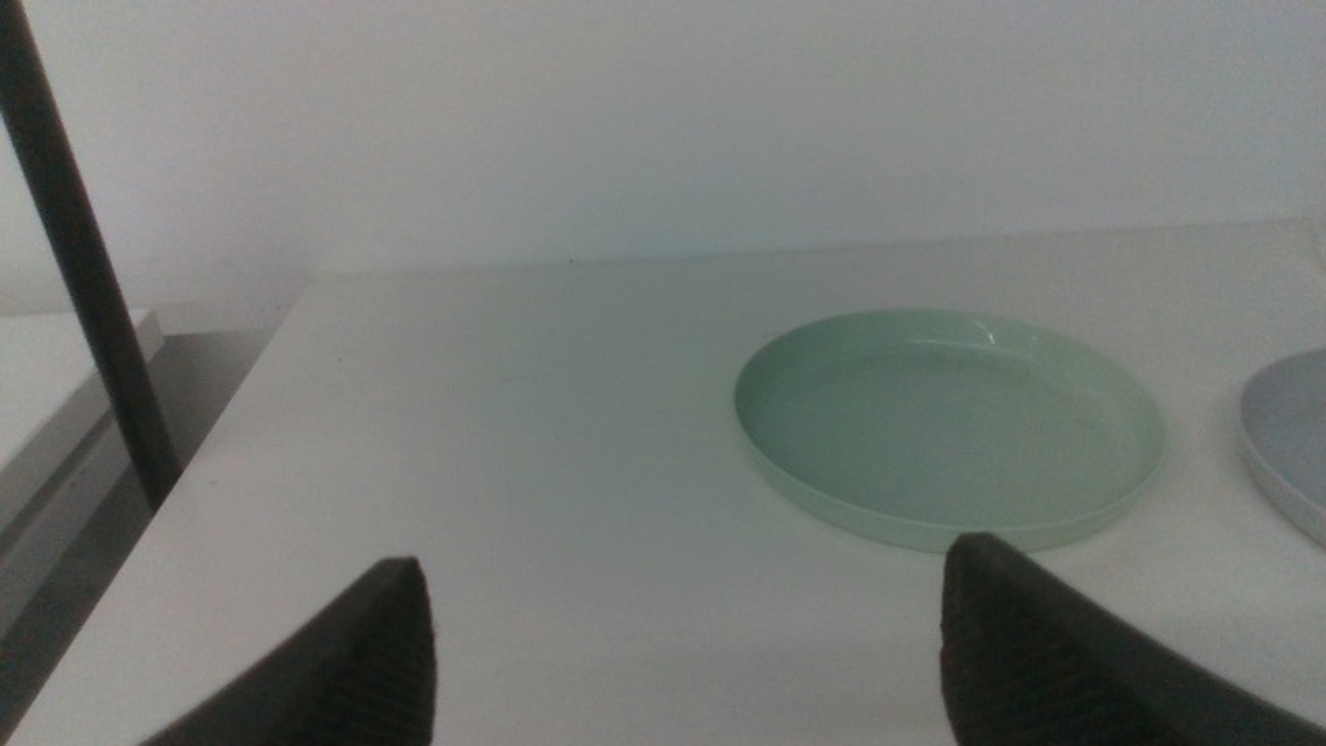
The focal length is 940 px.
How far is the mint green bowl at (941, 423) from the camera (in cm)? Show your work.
Real span ~ 17.9 cm
Edges: (744, 429), (1163, 429)
Span in the image = 1163 - 744 = 419 px
Distance from the camera = focal length * real span / span in the image = 940 * 17.9 / 419 = 40.2 cm
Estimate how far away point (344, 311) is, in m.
0.59
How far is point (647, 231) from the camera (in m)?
0.62
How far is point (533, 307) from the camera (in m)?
0.58
